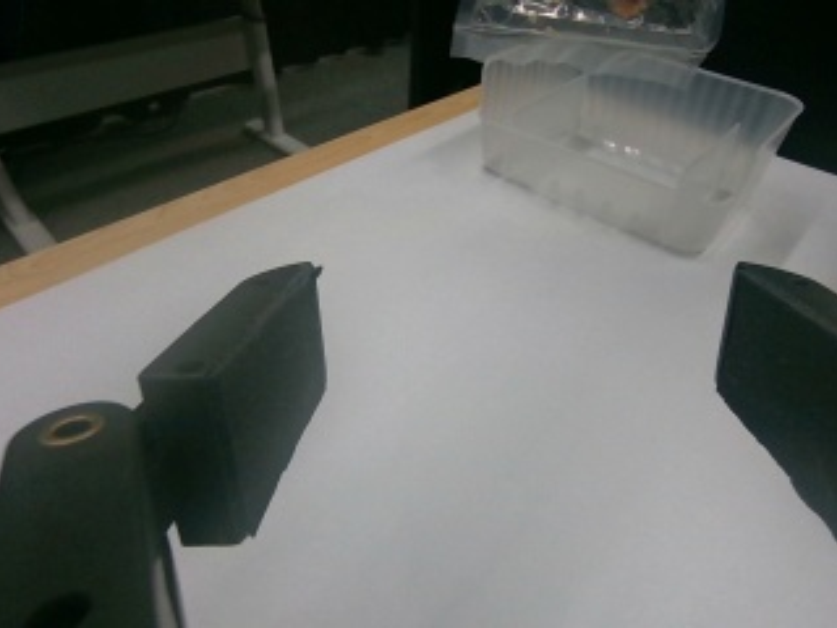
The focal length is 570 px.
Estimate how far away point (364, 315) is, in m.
0.364
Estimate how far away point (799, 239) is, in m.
0.472
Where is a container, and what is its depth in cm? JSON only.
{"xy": [631, 134], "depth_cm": 54.6}
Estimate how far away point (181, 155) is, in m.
1.781
